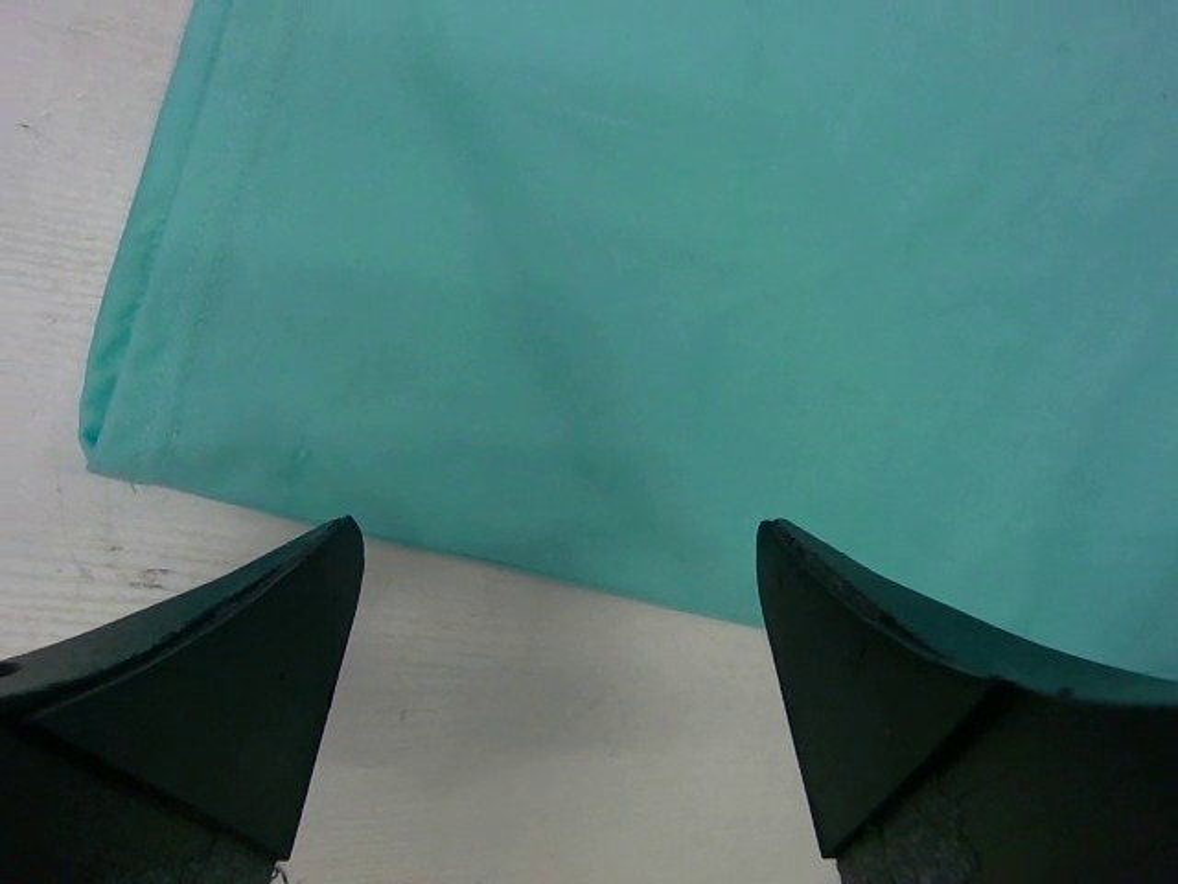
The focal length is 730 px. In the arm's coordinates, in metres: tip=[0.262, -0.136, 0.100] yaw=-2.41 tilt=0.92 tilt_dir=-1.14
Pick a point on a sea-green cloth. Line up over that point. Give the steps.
Sea-green cloth: at (575, 290)
Going straight down, the gripper lands at: (478, 499)
Offset right in the image ≈ 0.030 m
Offset up in the image ≈ 0.067 m
Image right, in the arm's axes = (cos(yaw), sin(yaw)) = (cos(-2.41), sin(-2.41)) = (-0.744, -0.668)
Image up, in the arm's axes = (-sin(yaw), cos(yaw)) = (0.668, -0.744)
Move = offset right · image right + offset up · image up = 0.030 · (-0.744, -0.668) + 0.067 · (0.668, -0.744) = (0.022, -0.070) m
Target = tip + move = (0.262, -0.136) + (0.022, -0.070) = (0.284, -0.206) m
Length of the move = √(0.022² + (-0.070)²) = 0.073 m
Lined up already (within 0.02 m)? 0.073 ≥ 0.02, so no
